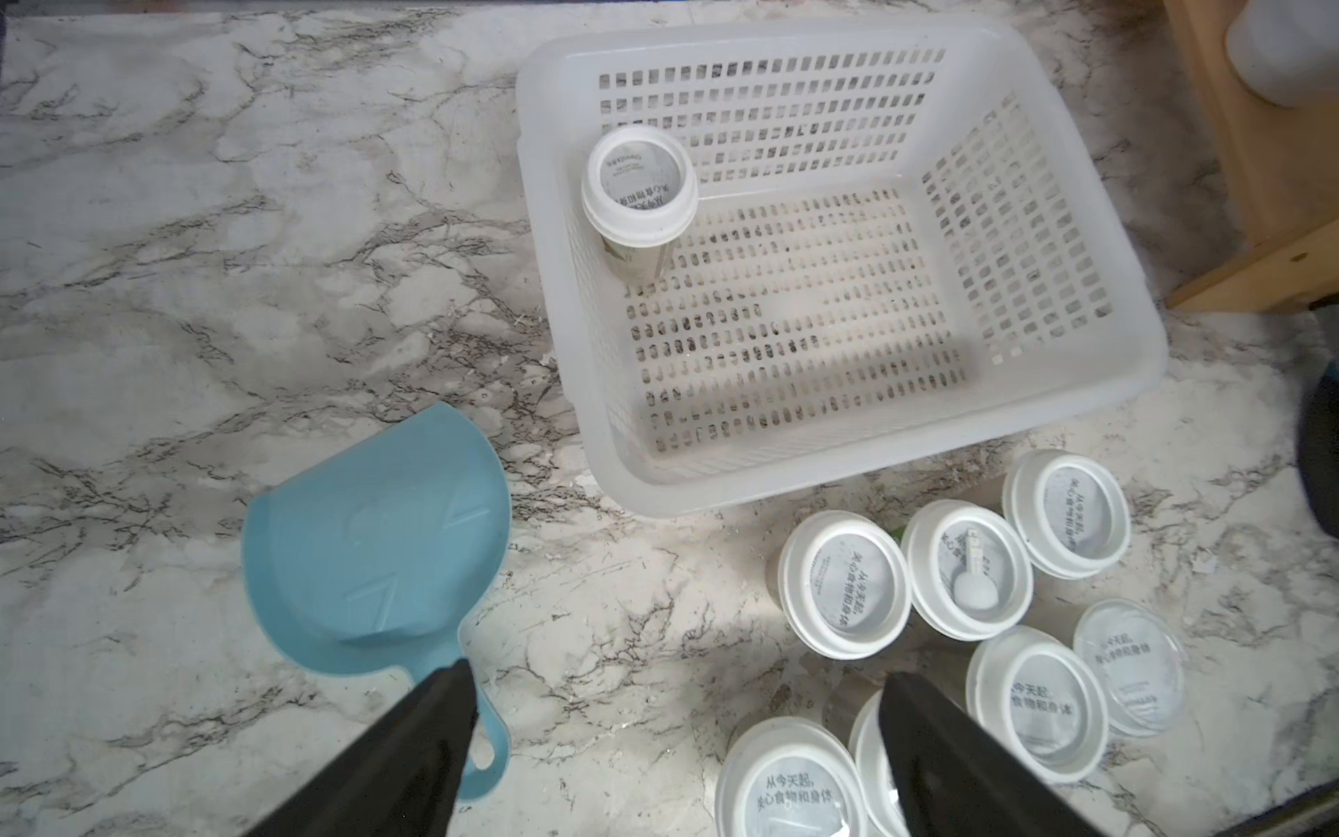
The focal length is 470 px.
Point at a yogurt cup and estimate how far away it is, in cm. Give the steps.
Pixel: (639, 184)
Edges: (590, 221), (697, 181)
Apparent size = sqrt((697 - 590)^2 + (221 - 181)^2) = 114 px
Real size: about 6.8 cm
Depth = focal length * real size / apparent size = 470 * 6.8 / 114 = 28.0 cm
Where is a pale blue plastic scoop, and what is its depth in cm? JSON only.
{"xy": [374, 545], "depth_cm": 28.4}
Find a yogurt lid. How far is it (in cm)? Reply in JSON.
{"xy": [1127, 643], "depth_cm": 27.6}
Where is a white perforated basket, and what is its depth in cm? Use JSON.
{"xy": [899, 303], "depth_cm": 37.8}
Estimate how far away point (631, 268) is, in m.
0.321
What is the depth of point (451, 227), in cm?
34.3
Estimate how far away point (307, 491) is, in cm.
28.5
